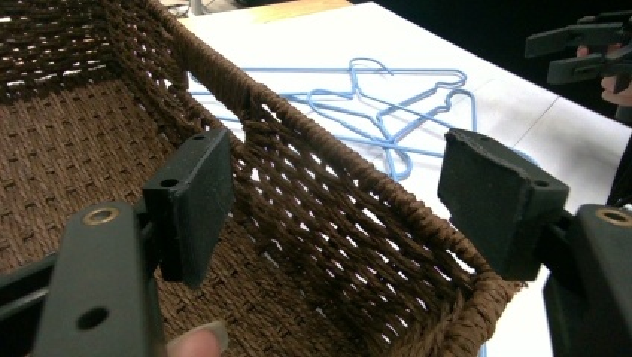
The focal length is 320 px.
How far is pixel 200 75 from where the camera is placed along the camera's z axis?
0.21 metres

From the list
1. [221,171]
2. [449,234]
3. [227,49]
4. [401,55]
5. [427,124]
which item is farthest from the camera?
[401,55]

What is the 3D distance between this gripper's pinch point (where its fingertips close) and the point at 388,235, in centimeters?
5.6

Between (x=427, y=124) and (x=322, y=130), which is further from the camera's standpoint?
(x=427, y=124)

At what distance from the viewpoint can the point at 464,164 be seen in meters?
0.10

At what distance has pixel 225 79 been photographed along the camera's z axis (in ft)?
0.63

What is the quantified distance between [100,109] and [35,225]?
0.13 m

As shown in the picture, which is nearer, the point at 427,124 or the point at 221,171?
the point at 221,171

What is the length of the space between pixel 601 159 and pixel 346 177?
44.1 cm

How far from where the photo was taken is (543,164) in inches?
15.07

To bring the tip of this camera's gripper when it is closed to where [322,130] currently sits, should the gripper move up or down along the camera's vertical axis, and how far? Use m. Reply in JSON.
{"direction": "up", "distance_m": 0.019}

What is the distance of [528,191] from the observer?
0.07 meters

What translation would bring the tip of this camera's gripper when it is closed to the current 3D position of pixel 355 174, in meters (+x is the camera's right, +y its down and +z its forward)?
(0.013, 0.003, 0.038)

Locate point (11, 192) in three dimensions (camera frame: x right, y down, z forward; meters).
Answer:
(-0.211, 0.010, 0.223)

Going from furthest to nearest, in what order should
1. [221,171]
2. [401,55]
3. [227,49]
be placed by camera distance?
[401,55]
[227,49]
[221,171]

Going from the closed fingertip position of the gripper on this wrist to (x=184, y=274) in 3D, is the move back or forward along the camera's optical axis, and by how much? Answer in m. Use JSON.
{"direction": "back", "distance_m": 0.028}

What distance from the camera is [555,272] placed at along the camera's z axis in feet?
0.24

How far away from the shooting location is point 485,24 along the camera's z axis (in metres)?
0.81

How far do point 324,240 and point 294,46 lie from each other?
14.40 inches

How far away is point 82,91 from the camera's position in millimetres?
306

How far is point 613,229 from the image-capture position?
0.218 ft

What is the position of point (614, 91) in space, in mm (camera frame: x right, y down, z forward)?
(328, -96, 353)

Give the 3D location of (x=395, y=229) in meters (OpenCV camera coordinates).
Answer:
(0.034, 0.022, 0.140)

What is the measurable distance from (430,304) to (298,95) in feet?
0.97

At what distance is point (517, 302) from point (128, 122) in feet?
1.17

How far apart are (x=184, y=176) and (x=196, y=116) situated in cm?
17.6

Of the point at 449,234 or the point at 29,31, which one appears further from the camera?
the point at 29,31
